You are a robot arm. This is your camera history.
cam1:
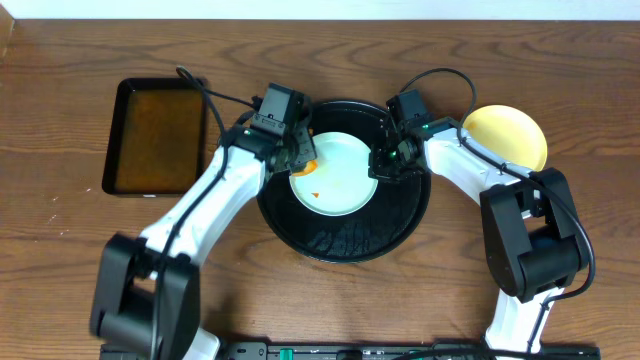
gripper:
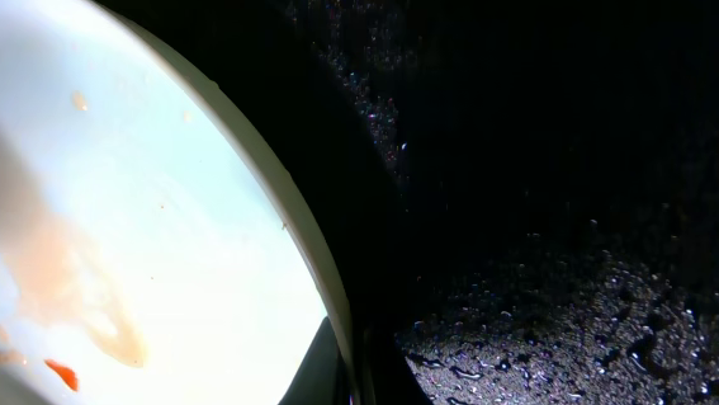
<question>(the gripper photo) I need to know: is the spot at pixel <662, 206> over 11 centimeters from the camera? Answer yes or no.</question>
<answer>no</answer>
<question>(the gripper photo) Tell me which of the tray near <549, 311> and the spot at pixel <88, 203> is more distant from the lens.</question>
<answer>Of the tray near <549, 311> and the spot at pixel <88, 203>, the one farther from the camera is the spot at pixel <88, 203>.</answer>
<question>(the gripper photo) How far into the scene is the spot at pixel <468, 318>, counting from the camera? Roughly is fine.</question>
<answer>In camera coordinates, the spot at pixel <468, 318> has a depth of 9 centimeters.</answer>
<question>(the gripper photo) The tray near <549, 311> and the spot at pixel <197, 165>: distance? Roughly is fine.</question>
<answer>The distance of the tray near <549, 311> from the spot at pixel <197, 165> is about 8 centimeters.</answer>
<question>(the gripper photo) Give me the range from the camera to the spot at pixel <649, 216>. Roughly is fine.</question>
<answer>The range from the camera to the spot at pixel <649, 216> is 7 centimeters.</answer>
